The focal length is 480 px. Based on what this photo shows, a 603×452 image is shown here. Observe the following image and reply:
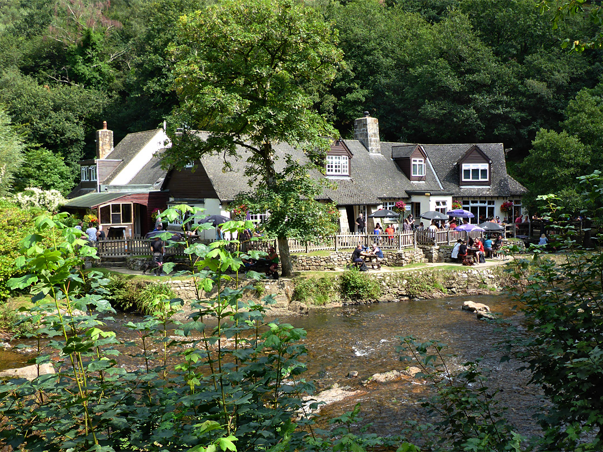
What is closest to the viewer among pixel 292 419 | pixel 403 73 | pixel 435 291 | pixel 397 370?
pixel 292 419

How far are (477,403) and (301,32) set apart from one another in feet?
54.5

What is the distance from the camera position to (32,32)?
61.7m

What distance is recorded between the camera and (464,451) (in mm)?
4531

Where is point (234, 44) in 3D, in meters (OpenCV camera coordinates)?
(-2.62, -7.06, 18.61)

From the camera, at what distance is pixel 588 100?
3225cm

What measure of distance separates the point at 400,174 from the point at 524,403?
86.7ft

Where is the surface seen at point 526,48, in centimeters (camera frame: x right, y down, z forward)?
(2201, -1742, 4681)

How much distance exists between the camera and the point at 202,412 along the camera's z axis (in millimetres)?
4340

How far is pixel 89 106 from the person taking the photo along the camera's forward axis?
48.4m

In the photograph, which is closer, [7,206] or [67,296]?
[67,296]

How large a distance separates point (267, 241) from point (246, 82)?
7285 millimetres

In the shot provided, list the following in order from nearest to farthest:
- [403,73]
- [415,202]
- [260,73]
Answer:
[260,73] → [415,202] → [403,73]

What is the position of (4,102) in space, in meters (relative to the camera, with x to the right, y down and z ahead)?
(-25.44, -10.60, 40.97)

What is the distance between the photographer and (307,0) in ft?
204

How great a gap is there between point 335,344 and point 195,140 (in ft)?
35.6

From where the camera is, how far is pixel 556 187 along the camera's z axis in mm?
30766

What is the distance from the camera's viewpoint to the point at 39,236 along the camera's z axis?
3572mm

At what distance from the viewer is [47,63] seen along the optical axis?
55.2 meters

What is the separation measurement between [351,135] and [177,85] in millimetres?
32598

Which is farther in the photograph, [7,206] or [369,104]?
[369,104]

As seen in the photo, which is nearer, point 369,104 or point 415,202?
point 415,202

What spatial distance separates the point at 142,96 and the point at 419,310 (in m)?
38.8
